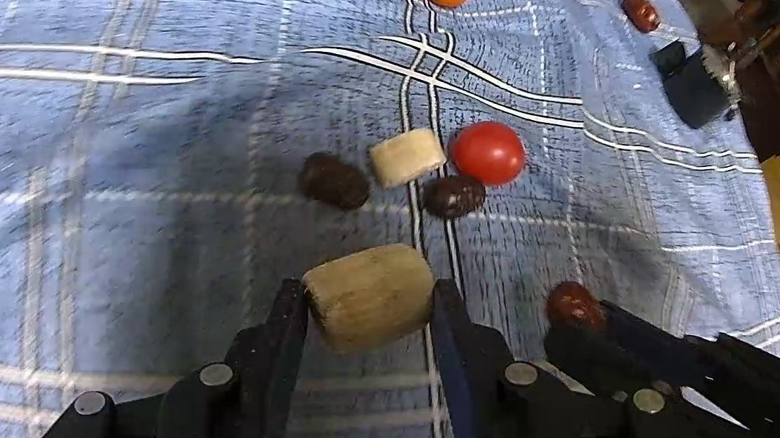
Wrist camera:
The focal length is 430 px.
> In a horizontally flipped copy of this photo, which side of the tan cylindrical chunk would the lone date be on: left or right?
left
> Turn the image a quarter turn counterclockwise. Which of the tan cylindrical chunk or the tomato located at column 488, row 153 would then be further right?
the tan cylindrical chunk
> To make the tomato located at column 488, row 153 bump the tan cylindrical chunk by a sideways shove, should the shove go leftward or rightward, as the camera sees it?
leftward
> Scanning the photo from its left edge to its right, does the centre come before or after the lone date?
before
> If the two objects were actually the same size, which would look bigger in the image, the tan cylindrical chunk or the tomato located at column 488, row 153?
the tan cylindrical chunk
